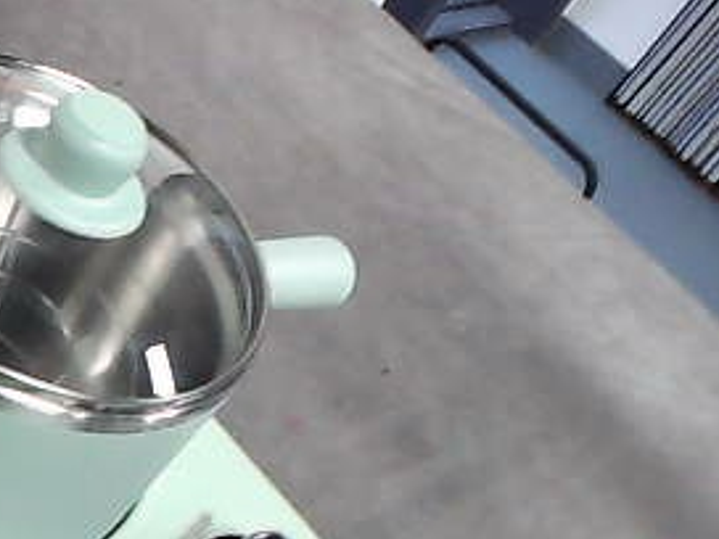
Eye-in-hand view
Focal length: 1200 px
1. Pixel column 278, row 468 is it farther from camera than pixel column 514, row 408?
No
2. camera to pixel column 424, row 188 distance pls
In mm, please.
862 millimetres
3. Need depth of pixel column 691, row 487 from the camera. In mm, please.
772 millimetres
